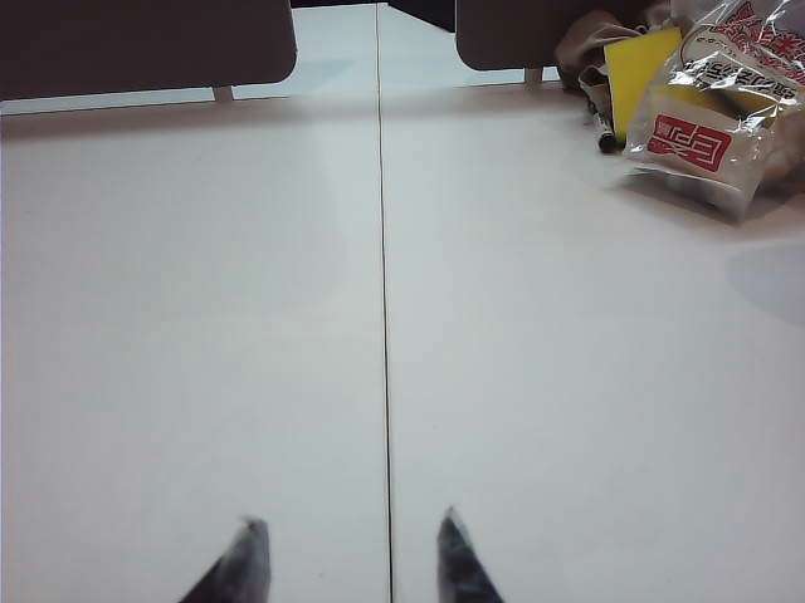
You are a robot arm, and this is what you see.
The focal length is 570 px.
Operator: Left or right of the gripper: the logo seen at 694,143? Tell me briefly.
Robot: Right, judging by the image.
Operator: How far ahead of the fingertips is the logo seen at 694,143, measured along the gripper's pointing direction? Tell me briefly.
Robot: Around 36.2 centimeters to go.
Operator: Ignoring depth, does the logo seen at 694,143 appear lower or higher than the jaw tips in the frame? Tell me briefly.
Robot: The logo seen at 694,143 is higher in the frame.
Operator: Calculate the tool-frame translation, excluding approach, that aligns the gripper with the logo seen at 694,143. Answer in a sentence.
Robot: Move 21.1 centimeters to the right and 4.1 centimeters down.
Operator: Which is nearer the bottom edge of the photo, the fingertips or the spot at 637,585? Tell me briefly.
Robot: The spot at 637,585 is closer to the bottom edge than the fingertips.
